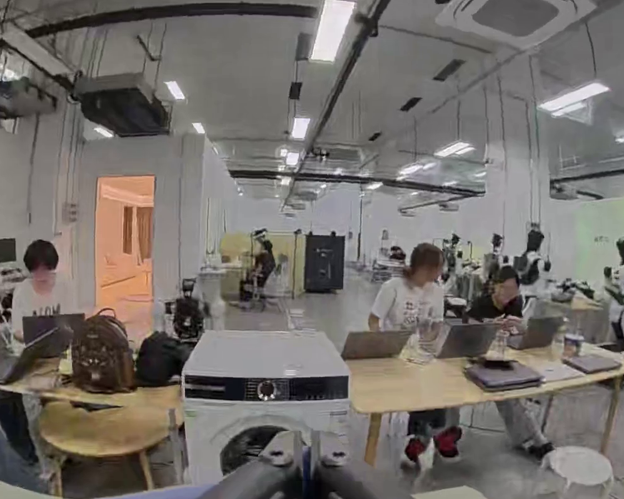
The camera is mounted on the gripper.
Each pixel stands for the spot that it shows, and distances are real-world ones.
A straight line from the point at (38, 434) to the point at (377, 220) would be 19.6 ft long.
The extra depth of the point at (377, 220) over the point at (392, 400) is 17.3 ft.
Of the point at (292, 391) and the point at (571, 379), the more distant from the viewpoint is the point at (571, 379).
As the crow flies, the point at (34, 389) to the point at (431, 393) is 5.0 ft.
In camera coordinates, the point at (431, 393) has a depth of 4.1 ft.
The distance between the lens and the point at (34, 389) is 3.2 ft.
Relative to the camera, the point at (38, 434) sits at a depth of 4.0 ft.
